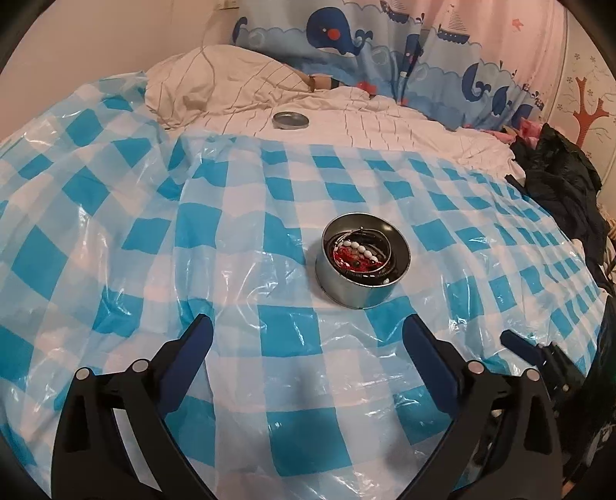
pixel (148, 232) z-depth (centimeters): 24
the cream pillow @ (215, 82) z-depth (centimeters): 57
the blue-and-white checked plastic sheet @ (231, 215) z-depth (centimeters): 26
the round metal tin @ (361, 282) z-depth (centimeters): 22
pixel (213, 170) z-depth (centimeters): 30
pixel (372, 189) z-depth (centimeters): 39
pixel (412, 225) range from camera (centimeters): 33
